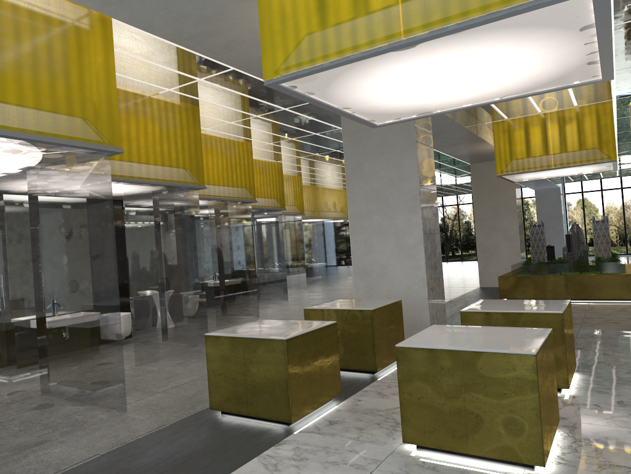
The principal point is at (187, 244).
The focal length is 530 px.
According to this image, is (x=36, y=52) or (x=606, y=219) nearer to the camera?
(x=36, y=52)

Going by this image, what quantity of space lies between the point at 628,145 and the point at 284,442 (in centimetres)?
2731

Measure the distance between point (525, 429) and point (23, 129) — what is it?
635 cm

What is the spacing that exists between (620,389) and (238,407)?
17.7ft

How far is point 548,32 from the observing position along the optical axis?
16.3 ft

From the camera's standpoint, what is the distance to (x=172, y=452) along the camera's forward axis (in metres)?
6.12

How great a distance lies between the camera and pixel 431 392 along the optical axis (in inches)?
216

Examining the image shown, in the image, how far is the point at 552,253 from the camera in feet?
64.5

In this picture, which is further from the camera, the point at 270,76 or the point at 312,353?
the point at 312,353

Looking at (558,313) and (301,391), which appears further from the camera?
(558,313)

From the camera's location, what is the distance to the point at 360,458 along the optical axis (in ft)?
18.3

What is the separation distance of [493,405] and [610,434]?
6.10 feet

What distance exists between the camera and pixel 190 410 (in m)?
7.68

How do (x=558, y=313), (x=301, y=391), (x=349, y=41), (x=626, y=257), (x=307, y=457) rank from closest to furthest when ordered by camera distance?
(x=349, y=41) → (x=307, y=457) → (x=301, y=391) → (x=558, y=313) → (x=626, y=257)

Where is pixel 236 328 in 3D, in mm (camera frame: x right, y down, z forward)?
(711, 1214, 7645)

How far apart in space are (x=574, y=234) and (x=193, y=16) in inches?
736

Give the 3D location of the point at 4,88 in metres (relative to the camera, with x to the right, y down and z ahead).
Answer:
(-2.24, -1.91, 6.44)

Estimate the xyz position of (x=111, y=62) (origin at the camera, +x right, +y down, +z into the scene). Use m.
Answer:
(-1.12, -2.72, 7.86)

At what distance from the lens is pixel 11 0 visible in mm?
6595

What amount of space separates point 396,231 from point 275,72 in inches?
274

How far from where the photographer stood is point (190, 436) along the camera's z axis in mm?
6617

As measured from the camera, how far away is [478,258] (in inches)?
899

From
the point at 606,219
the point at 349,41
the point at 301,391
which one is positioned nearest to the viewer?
the point at 349,41
